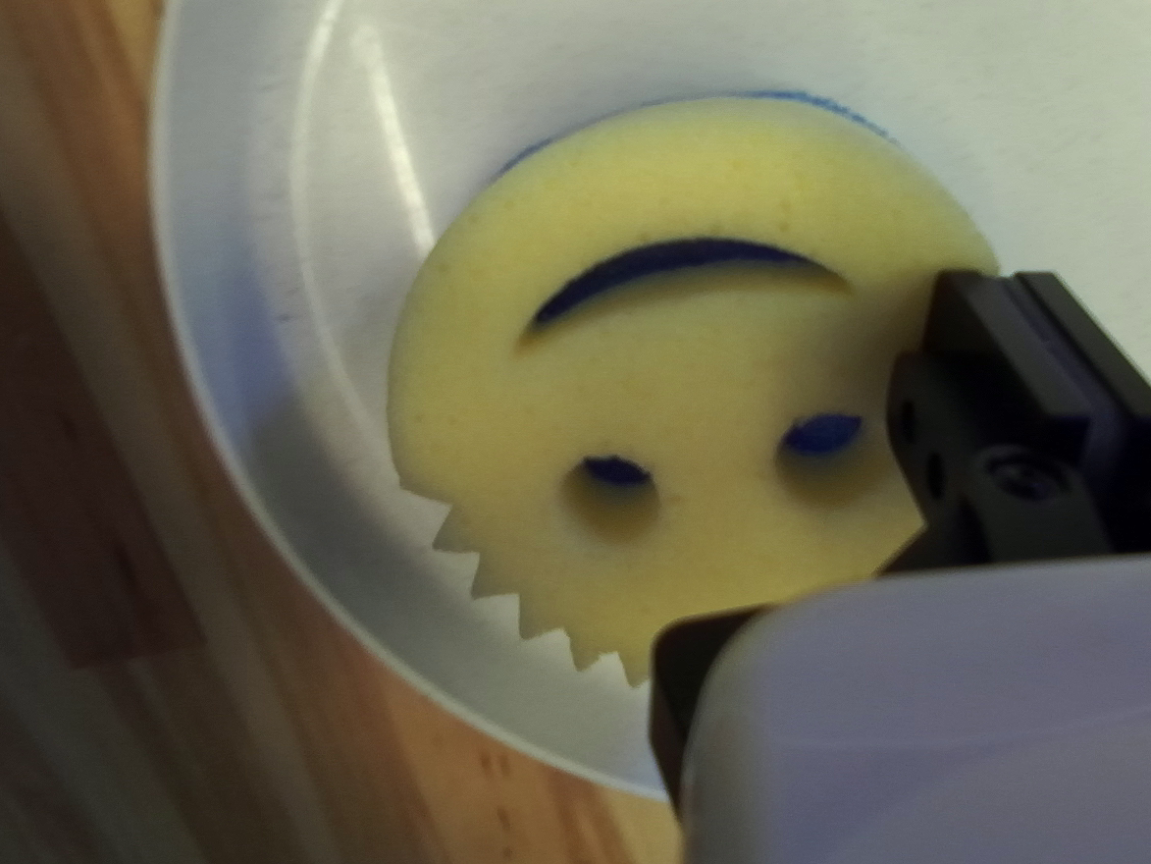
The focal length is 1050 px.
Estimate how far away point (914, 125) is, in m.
0.19
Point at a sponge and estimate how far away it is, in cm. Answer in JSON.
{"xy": [695, 393], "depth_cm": 16.5}
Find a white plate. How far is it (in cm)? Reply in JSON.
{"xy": [1085, 2], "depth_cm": 17.8}
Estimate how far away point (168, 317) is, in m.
0.21
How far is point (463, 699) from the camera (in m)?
0.21
